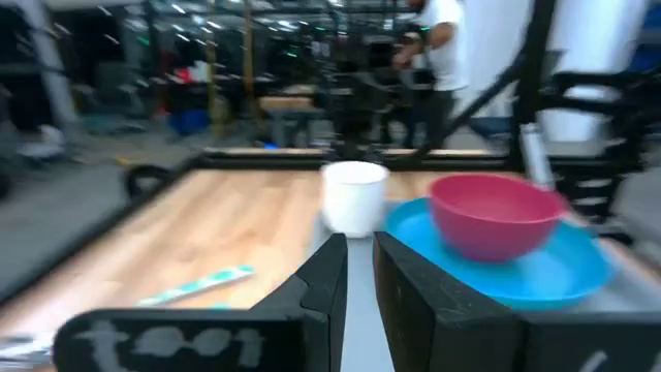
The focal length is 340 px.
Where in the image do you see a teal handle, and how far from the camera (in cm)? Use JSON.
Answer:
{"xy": [201, 284], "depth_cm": 37.0}

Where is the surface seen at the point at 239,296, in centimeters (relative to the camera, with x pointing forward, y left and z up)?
(36.0, 10.1, -11.5)

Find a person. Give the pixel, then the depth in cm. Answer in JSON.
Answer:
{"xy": [439, 57], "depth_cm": 219.3}

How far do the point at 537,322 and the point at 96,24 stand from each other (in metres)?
5.412

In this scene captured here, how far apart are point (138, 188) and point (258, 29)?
3875mm

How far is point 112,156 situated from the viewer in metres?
3.764

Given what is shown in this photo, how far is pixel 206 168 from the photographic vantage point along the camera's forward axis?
31.08 inches

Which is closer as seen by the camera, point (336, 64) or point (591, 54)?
point (336, 64)

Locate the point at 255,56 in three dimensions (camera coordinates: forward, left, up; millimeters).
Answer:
(4026, 937, 1611)

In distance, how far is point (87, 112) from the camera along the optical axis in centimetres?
434.6

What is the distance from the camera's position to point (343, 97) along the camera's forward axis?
56.3 centimetres

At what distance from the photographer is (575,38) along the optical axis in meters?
3.076

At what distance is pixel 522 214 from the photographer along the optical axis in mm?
419

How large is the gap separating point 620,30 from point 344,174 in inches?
155.26

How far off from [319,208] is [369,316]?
27.0 cm

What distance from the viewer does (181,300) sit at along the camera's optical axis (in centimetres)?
35.4

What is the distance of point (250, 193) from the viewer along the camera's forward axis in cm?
63.8

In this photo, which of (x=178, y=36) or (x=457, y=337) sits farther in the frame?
(x=178, y=36)

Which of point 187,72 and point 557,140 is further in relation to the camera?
point 187,72
